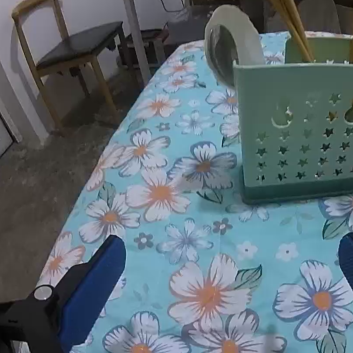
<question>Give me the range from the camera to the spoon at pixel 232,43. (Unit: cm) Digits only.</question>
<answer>19.0</answer>
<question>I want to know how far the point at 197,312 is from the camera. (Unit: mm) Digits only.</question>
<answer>194</answer>
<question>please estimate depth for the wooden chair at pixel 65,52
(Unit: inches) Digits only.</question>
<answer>40.1</answer>
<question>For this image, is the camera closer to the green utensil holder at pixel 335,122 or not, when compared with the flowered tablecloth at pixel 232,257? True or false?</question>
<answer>true</answer>
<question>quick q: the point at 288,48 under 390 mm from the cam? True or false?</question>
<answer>true</answer>
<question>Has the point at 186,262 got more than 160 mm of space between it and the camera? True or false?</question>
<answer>true</answer>
